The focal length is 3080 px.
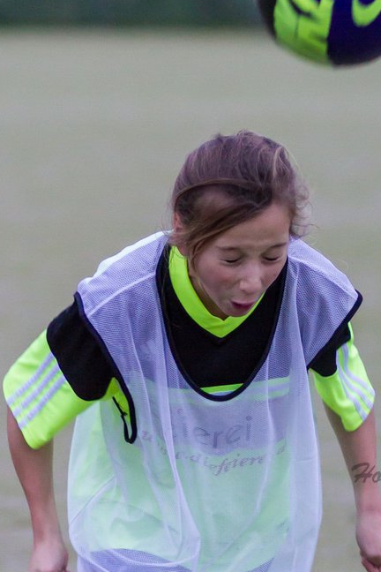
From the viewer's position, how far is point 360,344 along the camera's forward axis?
12662mm

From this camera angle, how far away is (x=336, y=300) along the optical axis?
534 cm

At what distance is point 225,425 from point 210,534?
188mm

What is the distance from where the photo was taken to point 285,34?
7093mm

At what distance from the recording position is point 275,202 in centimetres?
492

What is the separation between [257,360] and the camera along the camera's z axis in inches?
207

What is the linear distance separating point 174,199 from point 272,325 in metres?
0.31

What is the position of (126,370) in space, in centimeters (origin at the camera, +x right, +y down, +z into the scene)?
(-11, 14, 515)

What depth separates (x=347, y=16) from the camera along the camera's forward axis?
273 inches

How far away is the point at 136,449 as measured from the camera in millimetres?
5302

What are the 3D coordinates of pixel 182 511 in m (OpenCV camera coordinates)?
(-0.01, 0.38, 5.23)

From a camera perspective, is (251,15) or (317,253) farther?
(251,15)

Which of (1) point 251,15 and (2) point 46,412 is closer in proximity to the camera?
(2) point 46,412

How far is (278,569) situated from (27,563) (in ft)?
9.01

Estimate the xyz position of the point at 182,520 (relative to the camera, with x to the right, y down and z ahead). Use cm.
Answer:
(-1, 40, 524)

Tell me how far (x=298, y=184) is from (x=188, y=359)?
1.24 ft

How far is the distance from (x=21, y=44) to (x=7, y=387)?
1900 inches

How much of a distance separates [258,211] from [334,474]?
4909 millimetres

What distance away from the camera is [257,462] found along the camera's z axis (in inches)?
211

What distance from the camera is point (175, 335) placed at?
5.18 metres

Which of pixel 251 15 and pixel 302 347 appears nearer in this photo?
pixel 302 347
